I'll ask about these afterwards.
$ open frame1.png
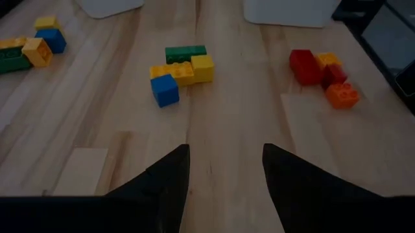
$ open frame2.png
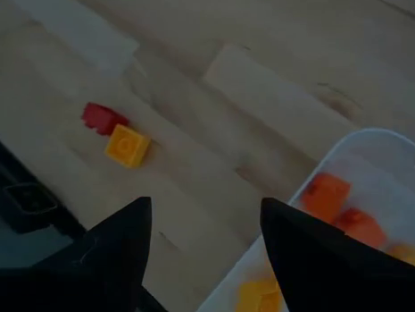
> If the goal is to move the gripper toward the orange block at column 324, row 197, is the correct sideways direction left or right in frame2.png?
right
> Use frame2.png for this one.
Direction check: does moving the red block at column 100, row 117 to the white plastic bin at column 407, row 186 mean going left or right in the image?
right
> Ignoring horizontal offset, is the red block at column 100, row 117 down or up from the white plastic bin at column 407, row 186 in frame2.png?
up
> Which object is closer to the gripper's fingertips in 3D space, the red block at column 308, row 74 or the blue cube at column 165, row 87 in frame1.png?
blue cube
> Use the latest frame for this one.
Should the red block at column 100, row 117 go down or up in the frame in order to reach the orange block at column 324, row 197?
down
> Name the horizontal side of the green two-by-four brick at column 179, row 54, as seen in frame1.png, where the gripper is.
right
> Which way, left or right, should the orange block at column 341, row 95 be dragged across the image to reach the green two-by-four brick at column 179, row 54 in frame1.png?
left
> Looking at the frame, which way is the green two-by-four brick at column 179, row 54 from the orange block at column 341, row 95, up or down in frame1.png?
up
